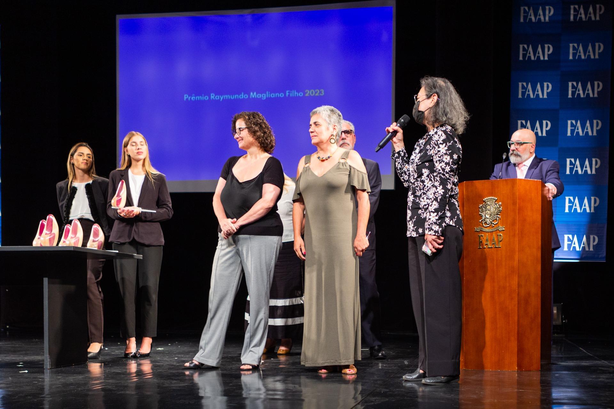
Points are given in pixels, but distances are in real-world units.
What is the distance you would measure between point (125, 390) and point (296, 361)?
1.44m

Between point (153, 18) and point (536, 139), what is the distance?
392cm

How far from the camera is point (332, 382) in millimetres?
3352

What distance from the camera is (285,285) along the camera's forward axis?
473 centimetres

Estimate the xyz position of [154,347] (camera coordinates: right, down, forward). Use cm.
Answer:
(-118, 111, 517)

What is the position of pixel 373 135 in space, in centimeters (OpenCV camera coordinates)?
(62, -63, 617)

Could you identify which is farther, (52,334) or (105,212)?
(105,212)

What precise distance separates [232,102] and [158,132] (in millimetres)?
810

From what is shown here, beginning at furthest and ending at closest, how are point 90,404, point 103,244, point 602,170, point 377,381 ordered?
point 602,170 > point 103,244 > point 377,381 > point 90,404

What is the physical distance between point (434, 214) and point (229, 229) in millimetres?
1182

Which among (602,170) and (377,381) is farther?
(602,170)

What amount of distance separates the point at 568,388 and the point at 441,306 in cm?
72

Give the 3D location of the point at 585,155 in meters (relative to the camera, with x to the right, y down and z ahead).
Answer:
(2.61, -0.46, 6.27)

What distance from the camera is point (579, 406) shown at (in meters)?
2.74

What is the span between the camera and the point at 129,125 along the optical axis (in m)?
6.71

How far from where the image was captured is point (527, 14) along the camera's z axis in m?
6.44

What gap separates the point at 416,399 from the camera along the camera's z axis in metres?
2.88

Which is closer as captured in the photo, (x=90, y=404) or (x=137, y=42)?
(x=90, y=404)

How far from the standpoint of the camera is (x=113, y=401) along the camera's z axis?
2.86 metres

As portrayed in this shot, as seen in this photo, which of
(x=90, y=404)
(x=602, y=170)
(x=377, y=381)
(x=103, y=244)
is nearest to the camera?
(x=90, y=404)

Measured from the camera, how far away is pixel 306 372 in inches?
146

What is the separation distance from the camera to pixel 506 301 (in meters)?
3.93

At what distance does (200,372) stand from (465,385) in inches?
56.8
